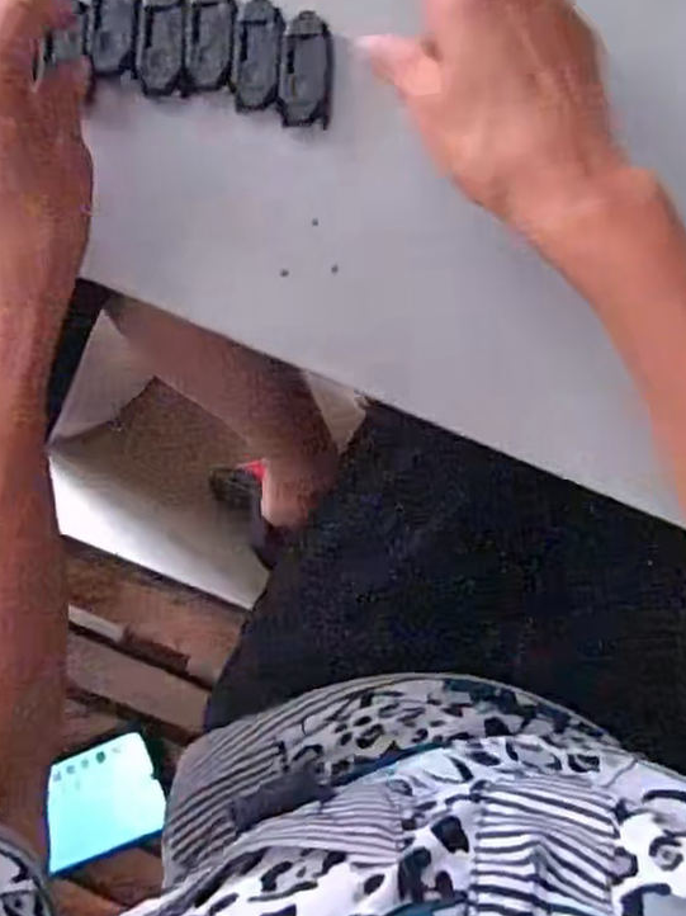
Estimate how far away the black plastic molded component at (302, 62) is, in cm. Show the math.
Edges: (310, 11), (301, 128)
True size ≈ 5.3 cm
Size in the image = sqrt((310 - 301)^2 + (128 - 11)^2) = 117 px
Focal length ≈ 830 px
Depth = focal length * true size / size in the image = 830 * 5.3 / 117 = 37.6 cm
